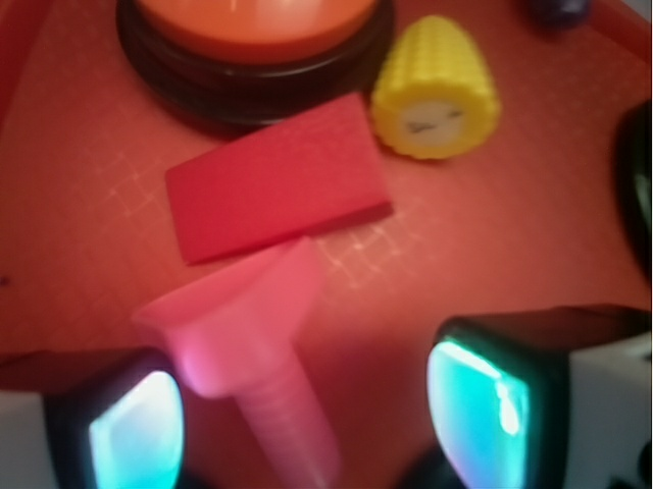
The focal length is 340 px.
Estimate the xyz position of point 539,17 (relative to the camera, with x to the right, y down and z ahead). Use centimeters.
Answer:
(8.7, -8.8, 11.6)

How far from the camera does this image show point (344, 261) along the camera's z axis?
10.0cm

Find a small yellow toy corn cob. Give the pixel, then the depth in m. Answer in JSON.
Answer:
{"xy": [438, 91], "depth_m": 0.081}

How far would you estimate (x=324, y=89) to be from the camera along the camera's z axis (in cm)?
8.9

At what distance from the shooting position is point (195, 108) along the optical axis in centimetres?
9.0

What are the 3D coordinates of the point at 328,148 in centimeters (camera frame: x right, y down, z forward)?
(0.5, -2.6, 8.5)

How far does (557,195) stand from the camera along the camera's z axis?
11.1 cm

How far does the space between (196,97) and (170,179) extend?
0.024 m

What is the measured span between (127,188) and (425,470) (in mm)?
121

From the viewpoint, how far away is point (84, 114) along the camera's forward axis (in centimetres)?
9.9

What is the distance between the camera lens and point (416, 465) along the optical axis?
3.75 inches

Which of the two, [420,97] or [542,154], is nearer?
[420,97]

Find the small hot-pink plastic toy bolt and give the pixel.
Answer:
[249, 350]

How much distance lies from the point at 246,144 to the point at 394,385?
0.080 metres

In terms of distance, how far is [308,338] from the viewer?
0.097 meters

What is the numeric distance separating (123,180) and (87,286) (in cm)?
3.2

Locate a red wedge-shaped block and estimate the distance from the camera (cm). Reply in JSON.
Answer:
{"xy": [274, 188], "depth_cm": 8.8}

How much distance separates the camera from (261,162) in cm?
8.9
